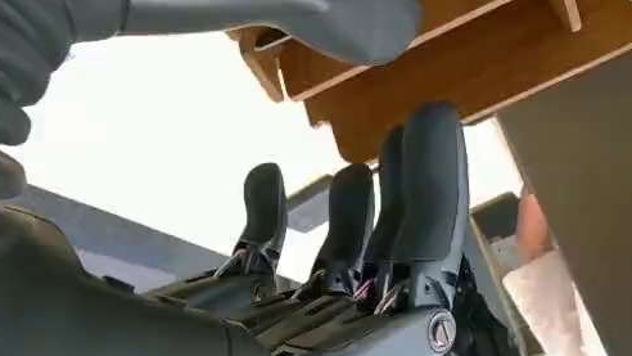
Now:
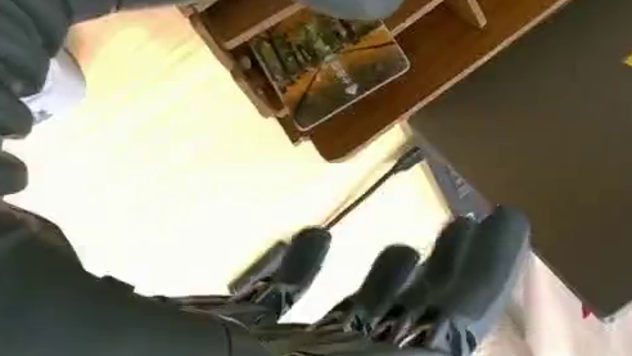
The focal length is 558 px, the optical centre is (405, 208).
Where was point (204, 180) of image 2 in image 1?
[251, 115]
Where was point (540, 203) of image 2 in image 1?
[600, 229]
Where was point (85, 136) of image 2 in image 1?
[124, 67]
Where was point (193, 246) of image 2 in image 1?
[237, 172]
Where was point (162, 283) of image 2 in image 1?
[206, 200]
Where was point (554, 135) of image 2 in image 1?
out of view
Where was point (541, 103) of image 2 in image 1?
out of view
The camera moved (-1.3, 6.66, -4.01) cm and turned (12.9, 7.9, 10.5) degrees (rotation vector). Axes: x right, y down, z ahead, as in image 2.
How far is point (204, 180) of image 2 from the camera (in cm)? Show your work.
In image 1: (251, 115)
Lens distortion: small
With the camera's turn undone = (251, 115) rotated by (-12.9, -7.9, -10.5) degrees = (162, 278)
Disparity in y = 278 - 180 = 98 px
Pixels from centre = 278 - 208 = 70 px
Depth = (focal length * move down - pixels from centre * move ahead) / disparity = (558 * 6.66 - 70 * (-4.01)) / 98 = (3716.28 - (-280.7)) / 98 = 3996.98 / 98 = 40.8 cm
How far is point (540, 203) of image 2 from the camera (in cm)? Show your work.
In image 1: (600, 229)
Lens distortion: small
With the camera's turn undone = (600, 229) rotated by (-12.9, -7.9, -10.5) degrees = (533, 325)
Disparity in y = 325 - 203 = 122 px
Pixels from centre = 325 - 208 = 117 px
Depth = (focal length * move down - pixels from centre * move ahead) / disparity = (558 * 6.66 - 117 * (-4.01)) / 122 = (3716.28 - (-469.17)) / 122 = 4185.45 / 122 = 34.3 cm
